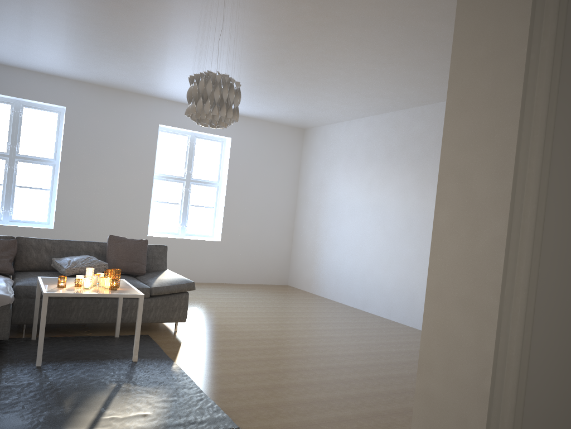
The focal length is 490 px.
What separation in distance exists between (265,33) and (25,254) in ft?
9.99

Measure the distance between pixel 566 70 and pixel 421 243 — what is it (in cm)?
553

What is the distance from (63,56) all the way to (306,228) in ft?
14.7

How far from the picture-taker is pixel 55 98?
6.82 meters

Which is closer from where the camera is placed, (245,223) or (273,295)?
(273,295)

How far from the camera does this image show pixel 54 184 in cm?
706

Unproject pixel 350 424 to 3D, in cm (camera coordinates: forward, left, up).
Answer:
(293, -38, -120)

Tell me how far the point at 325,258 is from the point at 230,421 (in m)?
5.22

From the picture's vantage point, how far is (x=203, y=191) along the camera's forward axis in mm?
8225

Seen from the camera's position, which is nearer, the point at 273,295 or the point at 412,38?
the point at 412,38

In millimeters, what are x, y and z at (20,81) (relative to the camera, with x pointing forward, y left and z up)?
(6605, 3542, 1881)

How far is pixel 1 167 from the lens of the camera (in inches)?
267

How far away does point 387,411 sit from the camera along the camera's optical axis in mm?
3207

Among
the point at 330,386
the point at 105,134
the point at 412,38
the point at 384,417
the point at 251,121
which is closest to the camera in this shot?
the point at 384,417

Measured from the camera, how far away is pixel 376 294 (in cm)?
677

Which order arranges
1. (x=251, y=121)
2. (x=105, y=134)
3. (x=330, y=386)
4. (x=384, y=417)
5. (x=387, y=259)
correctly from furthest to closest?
(x=251, y=121), (x=105, y=134), (x=387, y=259), (x=330, y=386), (x=384, y=417)

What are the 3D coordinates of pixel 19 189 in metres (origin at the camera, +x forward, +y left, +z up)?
(6.90, 3.71, 0.46)

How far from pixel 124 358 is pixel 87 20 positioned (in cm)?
304

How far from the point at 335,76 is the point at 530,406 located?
5.05 meters

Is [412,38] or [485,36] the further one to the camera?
[412,38]

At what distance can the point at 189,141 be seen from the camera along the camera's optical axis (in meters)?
8.02

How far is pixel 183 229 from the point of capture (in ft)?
26.4

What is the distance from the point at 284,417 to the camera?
293cm
